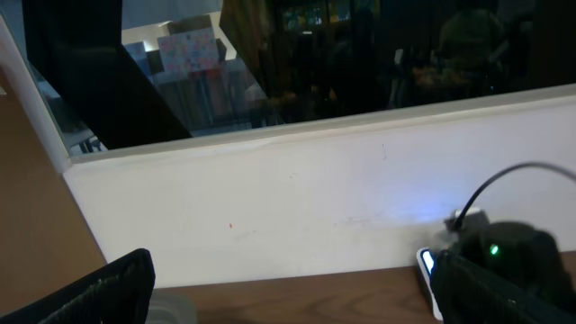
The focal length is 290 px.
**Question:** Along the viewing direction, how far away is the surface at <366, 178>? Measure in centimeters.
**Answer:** The depth of the surface at <366, 178> is 61.6 cm.

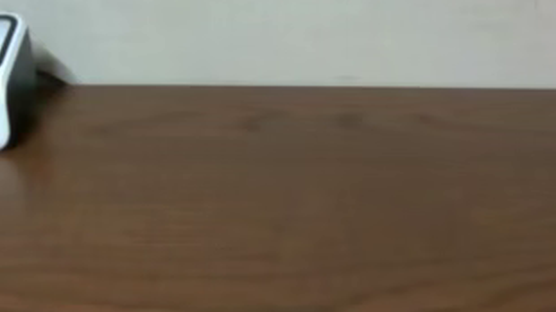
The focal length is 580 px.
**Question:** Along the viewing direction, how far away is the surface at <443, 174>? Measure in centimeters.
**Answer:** The depth of the surface at <443, 174> is 46.6 cm.

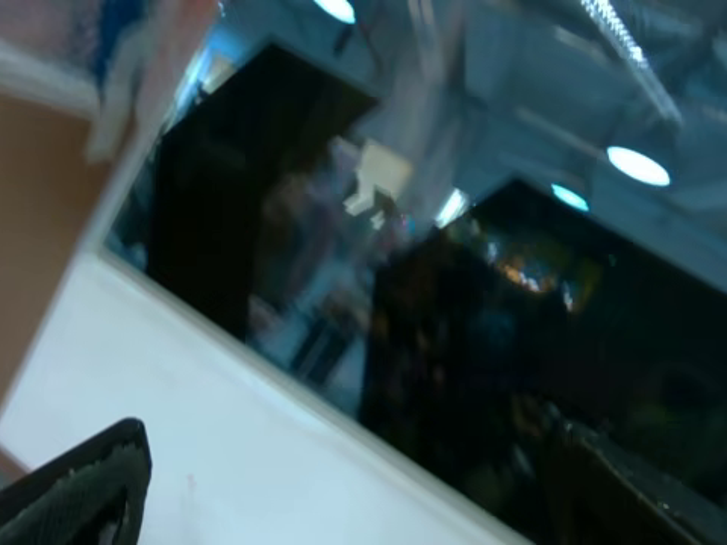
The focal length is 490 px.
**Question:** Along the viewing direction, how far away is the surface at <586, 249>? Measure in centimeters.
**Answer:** The depth of the surface at <586, 249> is 66.1 cm.

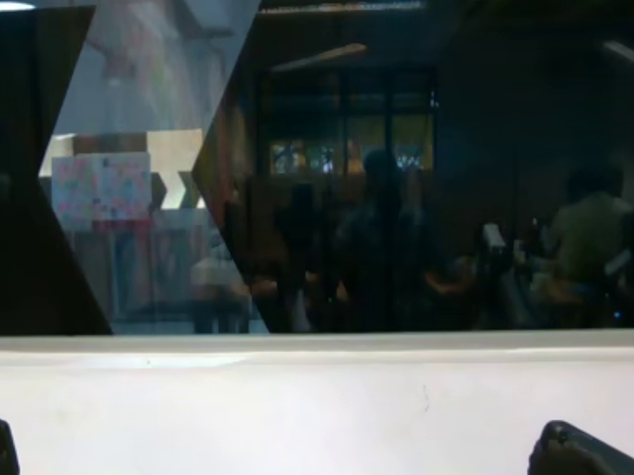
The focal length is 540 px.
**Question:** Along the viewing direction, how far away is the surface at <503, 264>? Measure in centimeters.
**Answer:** The depth of the surface at <503, 264> is 70.9 cm.

